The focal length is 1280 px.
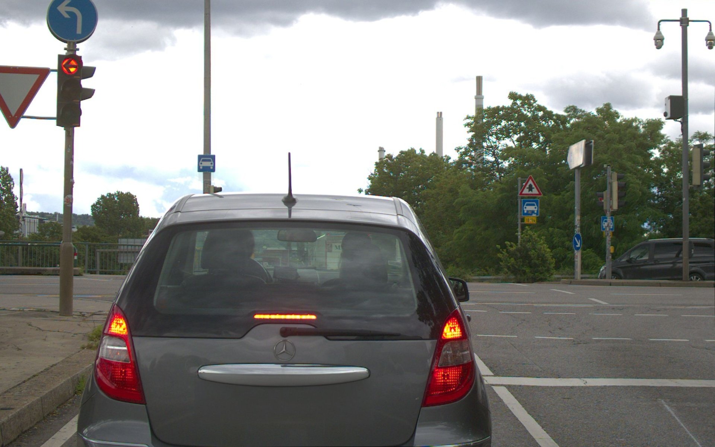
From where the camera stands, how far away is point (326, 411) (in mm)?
5067

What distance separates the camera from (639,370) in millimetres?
12588

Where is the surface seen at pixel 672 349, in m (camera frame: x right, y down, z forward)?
(3.62, 1.49, 14.56)

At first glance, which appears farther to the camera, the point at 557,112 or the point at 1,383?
the point at 557,112

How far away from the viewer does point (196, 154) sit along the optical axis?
4345cm

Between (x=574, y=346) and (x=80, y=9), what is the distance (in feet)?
23.2

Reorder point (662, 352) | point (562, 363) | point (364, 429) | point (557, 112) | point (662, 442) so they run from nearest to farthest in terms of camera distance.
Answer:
point (364, 429), point (662, 442), point (562, 363), point (662, 352), point (557, 112)

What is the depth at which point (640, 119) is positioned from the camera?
59521mm

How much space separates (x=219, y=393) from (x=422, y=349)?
827 millimetres

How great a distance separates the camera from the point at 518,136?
72454 millimetres

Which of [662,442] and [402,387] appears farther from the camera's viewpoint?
[662,442]

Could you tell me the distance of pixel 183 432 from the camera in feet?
16.6

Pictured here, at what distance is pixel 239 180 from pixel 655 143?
2260 cm

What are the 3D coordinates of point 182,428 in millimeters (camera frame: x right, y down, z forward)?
(-685, 825, 5070)

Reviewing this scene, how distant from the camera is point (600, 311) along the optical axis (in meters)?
20.5

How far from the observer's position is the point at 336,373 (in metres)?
5.07

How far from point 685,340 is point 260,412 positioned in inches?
459

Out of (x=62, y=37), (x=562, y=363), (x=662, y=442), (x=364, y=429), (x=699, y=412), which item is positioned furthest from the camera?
(x=62, y=37)

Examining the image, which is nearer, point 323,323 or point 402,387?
point 402,387

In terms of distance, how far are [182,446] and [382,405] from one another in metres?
0.81

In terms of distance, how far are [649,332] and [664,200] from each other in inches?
1531

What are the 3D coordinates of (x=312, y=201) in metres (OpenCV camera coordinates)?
(-0.18, -0.08, 5.48)

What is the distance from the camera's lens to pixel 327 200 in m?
6.22
